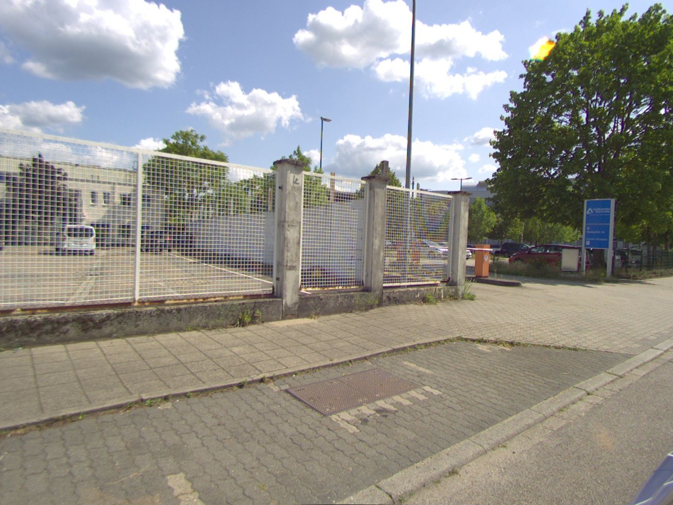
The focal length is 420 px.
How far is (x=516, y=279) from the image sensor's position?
50.3ft

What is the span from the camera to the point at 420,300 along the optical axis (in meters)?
8.59

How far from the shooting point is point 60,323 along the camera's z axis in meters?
4.72

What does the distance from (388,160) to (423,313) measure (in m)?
5.85

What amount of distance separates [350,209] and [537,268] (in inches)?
538

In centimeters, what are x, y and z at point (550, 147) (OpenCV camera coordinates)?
(1183, -561, 2275)

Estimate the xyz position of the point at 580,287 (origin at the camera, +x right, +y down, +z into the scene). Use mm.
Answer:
(7684, 1055, 12978)

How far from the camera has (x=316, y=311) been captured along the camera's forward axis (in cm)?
691

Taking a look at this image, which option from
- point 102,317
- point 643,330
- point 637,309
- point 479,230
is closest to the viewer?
point 102,317

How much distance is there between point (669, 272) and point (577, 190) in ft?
22.1

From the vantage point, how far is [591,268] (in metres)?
20.7

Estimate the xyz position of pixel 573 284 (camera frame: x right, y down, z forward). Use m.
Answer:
(8.12, 1.04, 14.09)

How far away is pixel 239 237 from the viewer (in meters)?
6.14

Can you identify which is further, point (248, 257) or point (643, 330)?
point (643, 330)

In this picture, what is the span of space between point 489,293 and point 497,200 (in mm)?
14667

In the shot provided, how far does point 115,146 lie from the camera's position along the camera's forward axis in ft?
16.8

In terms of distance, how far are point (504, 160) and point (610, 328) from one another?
664 inches

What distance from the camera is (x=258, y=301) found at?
6284mm

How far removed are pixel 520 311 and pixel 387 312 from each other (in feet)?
9.62

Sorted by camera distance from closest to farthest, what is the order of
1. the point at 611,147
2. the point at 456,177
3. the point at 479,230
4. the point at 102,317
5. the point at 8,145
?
1. the point at 8,145
2. the point at 102,317
3. the point at 611,147
4. the point at 456,177
5. the point at 479,230

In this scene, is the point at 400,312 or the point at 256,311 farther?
the point at 400,312

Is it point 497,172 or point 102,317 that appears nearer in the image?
point 102,317

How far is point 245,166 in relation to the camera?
620 centimetres
